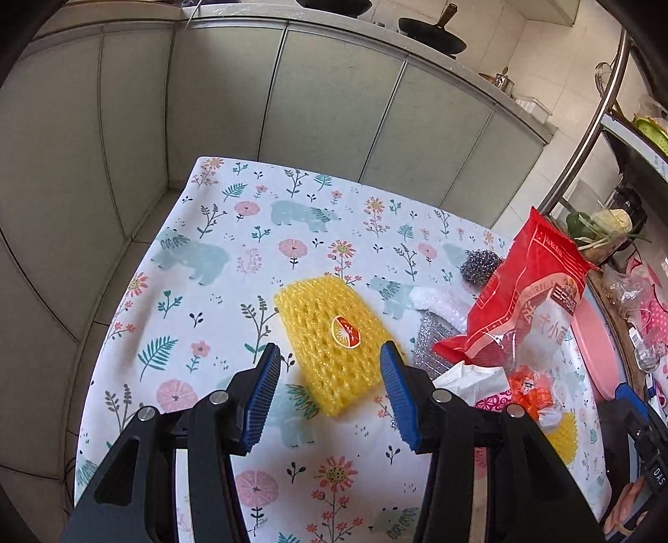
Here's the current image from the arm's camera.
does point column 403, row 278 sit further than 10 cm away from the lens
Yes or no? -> Yes
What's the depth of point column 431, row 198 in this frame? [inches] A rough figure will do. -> 40 in
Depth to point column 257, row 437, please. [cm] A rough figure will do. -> 7 cm
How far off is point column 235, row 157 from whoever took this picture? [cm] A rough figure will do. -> 82 cm
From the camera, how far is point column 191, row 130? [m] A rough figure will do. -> 0.69 m
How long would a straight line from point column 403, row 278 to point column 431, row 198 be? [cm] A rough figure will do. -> 96 cm
